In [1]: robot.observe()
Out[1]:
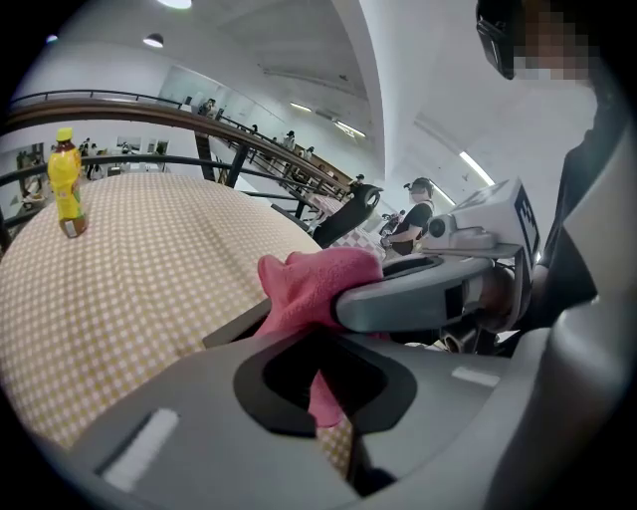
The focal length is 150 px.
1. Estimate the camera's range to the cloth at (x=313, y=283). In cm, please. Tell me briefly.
9.4 centimeters from the camera.
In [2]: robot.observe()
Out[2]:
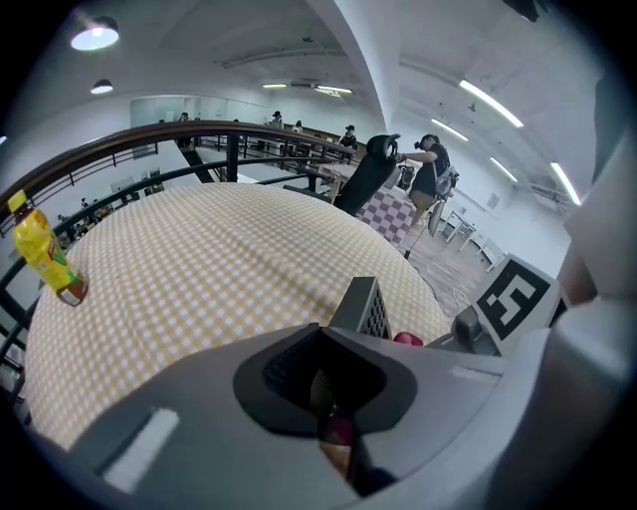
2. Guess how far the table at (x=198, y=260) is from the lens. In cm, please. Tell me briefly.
Close to 23.8 centimeters.
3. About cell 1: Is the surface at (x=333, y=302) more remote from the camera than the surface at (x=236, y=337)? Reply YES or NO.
NO
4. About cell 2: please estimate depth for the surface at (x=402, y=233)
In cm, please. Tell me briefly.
Roughly 131.7 centimeters from the viewpoint.
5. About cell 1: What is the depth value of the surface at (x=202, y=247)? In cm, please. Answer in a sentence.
It's about 30.7 centimeters away.
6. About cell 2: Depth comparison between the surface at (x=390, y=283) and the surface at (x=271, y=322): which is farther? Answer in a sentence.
The more distant is the surface at (x=390, y=283).
